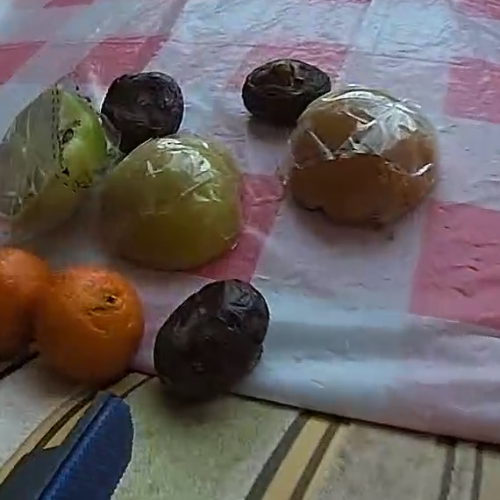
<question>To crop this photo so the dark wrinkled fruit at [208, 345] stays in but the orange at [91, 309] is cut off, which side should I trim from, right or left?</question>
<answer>Left.</answer>
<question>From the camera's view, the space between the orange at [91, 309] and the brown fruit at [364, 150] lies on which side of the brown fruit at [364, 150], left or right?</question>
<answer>Left.</answer>
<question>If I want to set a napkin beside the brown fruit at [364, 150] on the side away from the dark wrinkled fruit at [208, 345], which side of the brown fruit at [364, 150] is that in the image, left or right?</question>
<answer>Right.</answer>
